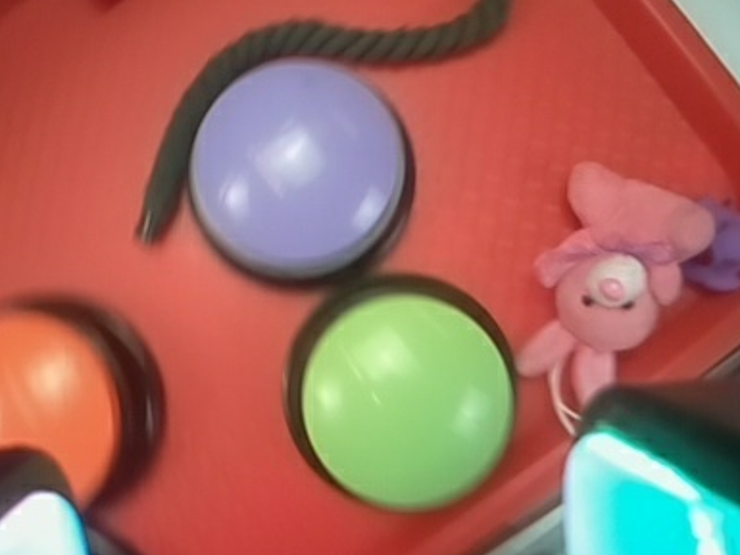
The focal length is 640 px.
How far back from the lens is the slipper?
slipper not found

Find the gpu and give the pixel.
no gpu visible

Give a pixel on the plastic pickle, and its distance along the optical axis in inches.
no plastic pickle in view

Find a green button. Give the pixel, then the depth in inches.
<408, 394>, 8.5 inches

